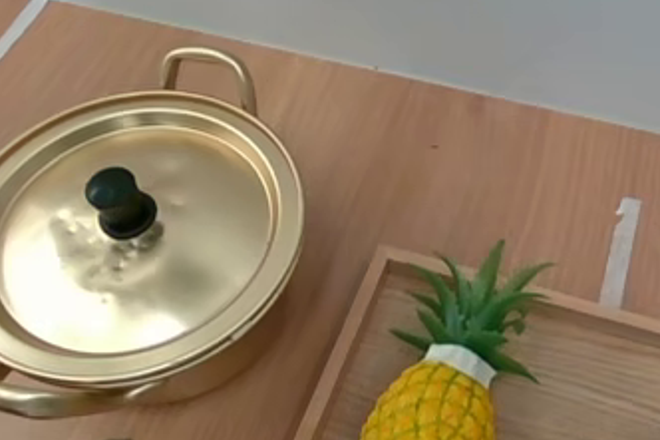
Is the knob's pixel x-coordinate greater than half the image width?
no

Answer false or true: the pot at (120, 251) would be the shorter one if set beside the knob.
false

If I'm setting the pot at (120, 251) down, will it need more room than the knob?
yes

